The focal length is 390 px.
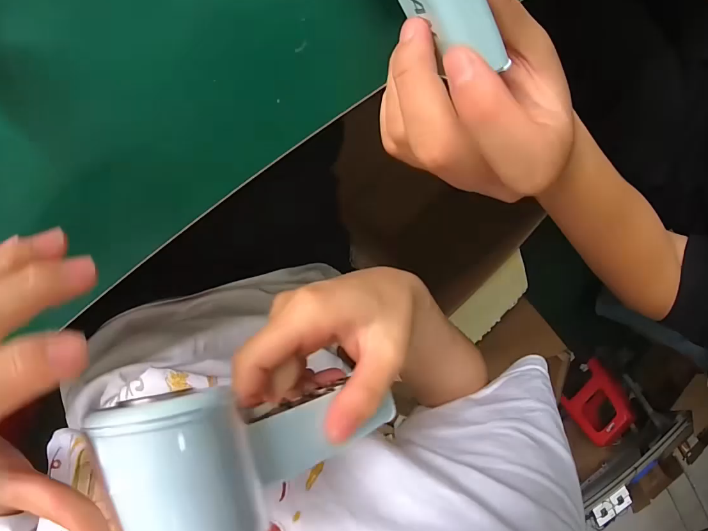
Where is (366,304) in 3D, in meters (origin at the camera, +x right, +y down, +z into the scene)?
(0.006, 0.019, 0.194)

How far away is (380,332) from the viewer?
0.627 feet

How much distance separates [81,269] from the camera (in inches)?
3.92

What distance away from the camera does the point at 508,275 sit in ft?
3.292

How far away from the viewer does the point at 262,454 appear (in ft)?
0.438

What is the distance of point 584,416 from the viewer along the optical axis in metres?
2.099

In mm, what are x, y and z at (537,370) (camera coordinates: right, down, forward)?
(166, 91, 313)

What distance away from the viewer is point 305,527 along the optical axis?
0.172 meters

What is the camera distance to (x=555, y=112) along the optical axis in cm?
14.0

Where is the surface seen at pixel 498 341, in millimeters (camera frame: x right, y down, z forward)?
(437, 224, 1100)

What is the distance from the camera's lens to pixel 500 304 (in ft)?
3.422

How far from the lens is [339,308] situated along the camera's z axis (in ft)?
0.603
